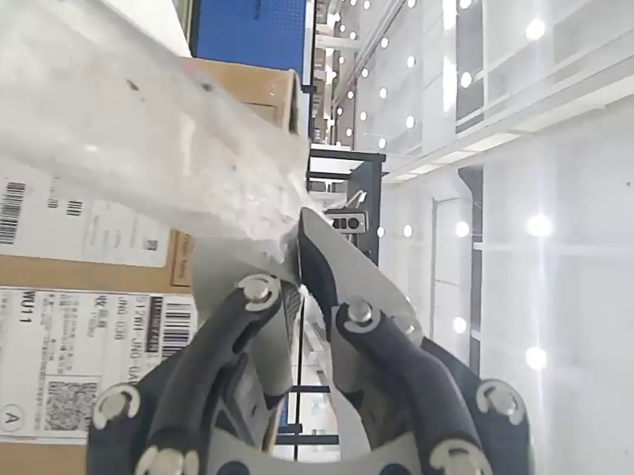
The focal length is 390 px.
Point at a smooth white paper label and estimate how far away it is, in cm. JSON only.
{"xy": [33, 354], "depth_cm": 18.6}
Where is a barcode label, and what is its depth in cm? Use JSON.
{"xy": [7, 219], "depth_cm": 19.3}
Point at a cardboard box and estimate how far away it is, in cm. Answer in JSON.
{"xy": [72, 296], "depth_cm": 19.4}
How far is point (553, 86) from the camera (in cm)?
435.9
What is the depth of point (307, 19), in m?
3.310
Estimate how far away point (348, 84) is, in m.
6.338
